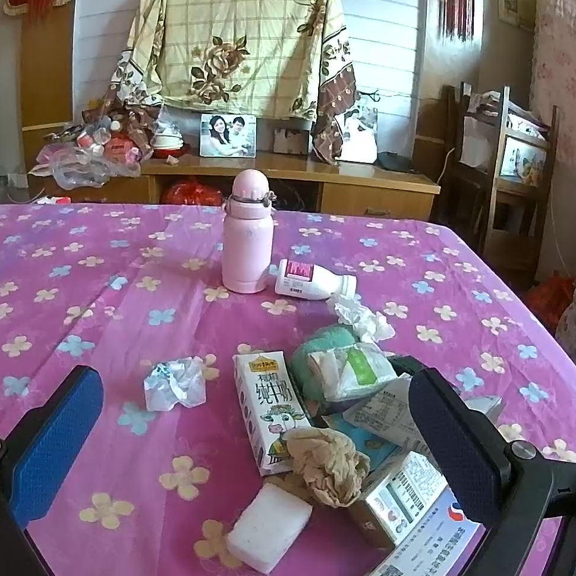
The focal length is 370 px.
The pink flask or the white block at pixel x=276, y=518: which one is farther away from the camera?
the pink flask

Does the pink flask have a width larger than 4 cm? Return a boolean.
true

The pink flask length?
16.8 cm

Please tell me the depth of the small white bottle as seen from the camera.
48.3 cm

